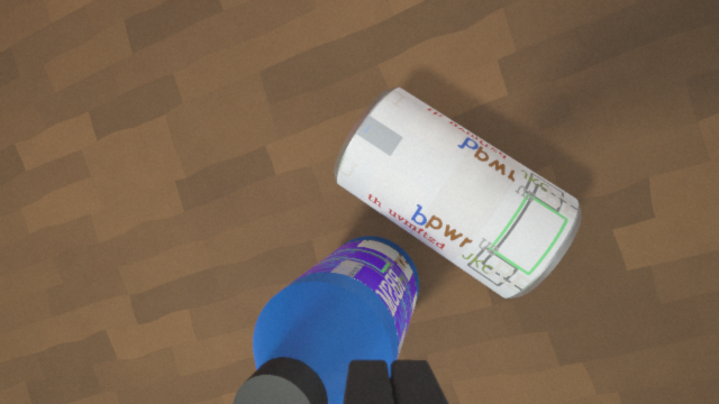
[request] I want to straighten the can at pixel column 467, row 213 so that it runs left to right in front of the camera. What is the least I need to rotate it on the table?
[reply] 33°
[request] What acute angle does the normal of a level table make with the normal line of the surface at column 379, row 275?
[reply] 90°
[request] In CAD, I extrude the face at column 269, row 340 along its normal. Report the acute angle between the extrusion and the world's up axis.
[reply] 58°
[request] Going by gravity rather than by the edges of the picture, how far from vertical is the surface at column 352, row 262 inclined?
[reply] 0°
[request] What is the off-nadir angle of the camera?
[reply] 15°
